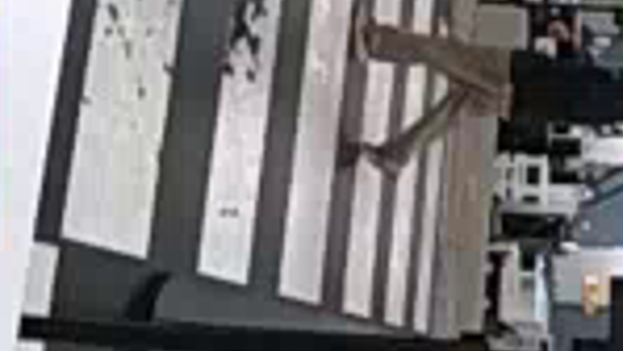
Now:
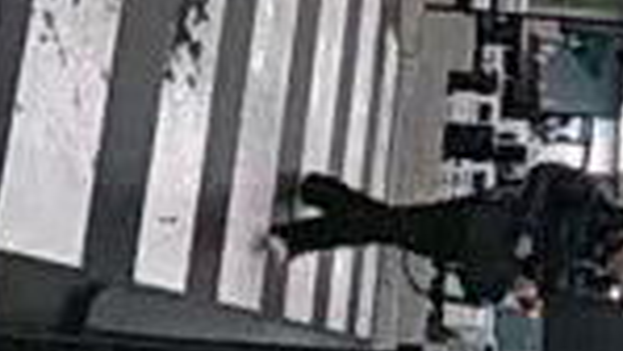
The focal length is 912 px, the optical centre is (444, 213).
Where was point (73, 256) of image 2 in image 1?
[139, 247]
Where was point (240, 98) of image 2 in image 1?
[298, 90]
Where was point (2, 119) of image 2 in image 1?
[71, 110]
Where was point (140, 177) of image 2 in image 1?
[202, 169]
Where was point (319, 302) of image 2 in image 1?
[378, 297]
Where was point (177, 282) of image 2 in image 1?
[239, 274]
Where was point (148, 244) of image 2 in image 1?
[211, 236]
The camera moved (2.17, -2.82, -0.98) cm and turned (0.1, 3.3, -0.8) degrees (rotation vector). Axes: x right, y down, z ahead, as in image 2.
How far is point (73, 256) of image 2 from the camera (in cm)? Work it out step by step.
Same point in image 1: (139, 247)
Lens distortion: small
Without the rotation = (139, 247) rotated by (-0.1, -3.3, 0.8) degrees = (79, 245)
Parallax in y = 245 - 256 = -11 px
Pixels from centre = 245 - 213 = 32 px
Depth = (focal length · move down - pixels from centre · move ahead) / parallax = (912 · (-2.82) - 32 · (-0.98)) / (-11) = (-2571.84 - (-31.36)) / (-11) = -2540.48 / (-11) = 231.0 cm
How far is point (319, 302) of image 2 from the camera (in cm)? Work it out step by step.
Same point in image 1: (378, 297)
Lens distortion: small
Without the rotation = (378, 297) rotated by (-0.1, -3.3, 0.8) degrees = (324, 298)
Parallax in x = 324 - 319 = 5 px, too small to triangulate
Estimated depth ≈ 506.1 cm
